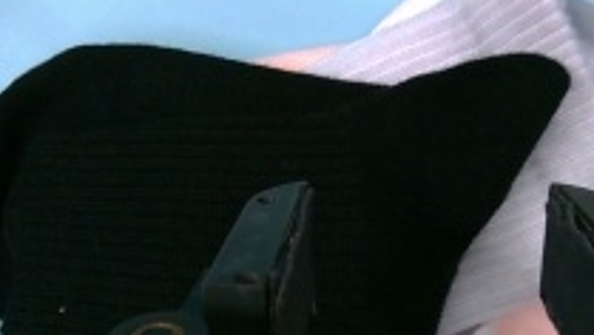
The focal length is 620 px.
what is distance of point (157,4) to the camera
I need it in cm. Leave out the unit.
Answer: 19.0
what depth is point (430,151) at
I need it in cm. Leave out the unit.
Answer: 12.5
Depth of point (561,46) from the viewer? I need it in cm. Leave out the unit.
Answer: 12.6
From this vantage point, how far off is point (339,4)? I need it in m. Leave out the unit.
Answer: 0.175
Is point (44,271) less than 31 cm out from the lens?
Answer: Yes
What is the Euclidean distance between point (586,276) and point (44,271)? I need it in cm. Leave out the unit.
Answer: 13.1
